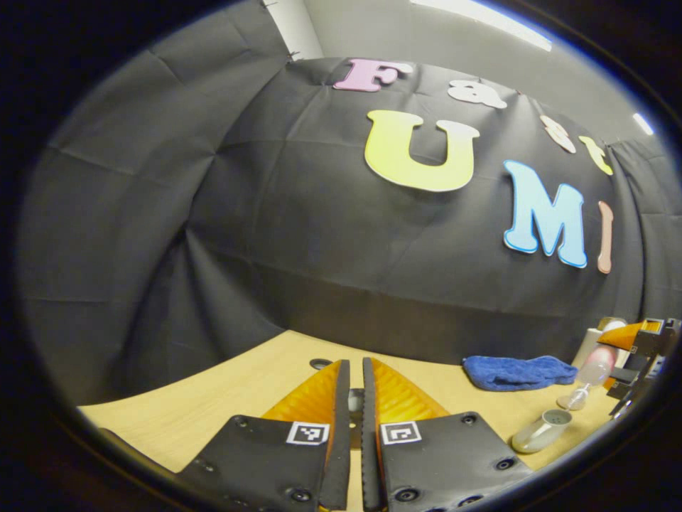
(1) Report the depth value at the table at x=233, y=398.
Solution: About 24.3 centimeters.
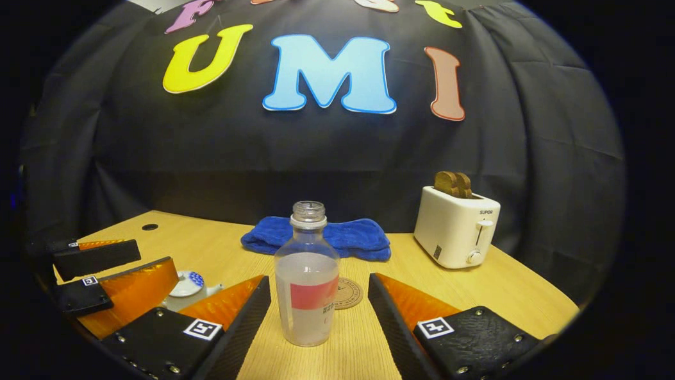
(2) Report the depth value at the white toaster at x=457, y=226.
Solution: About 33.0 centimeters.
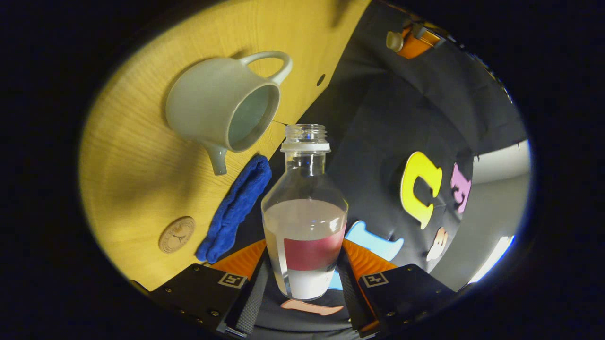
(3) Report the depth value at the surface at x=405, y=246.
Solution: About 45.9 centimeters.
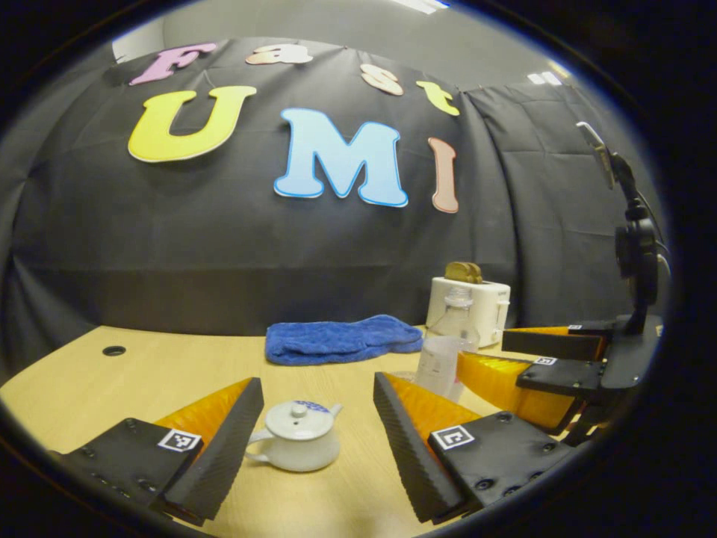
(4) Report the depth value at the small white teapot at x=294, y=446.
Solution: About 15.5 centimeters.
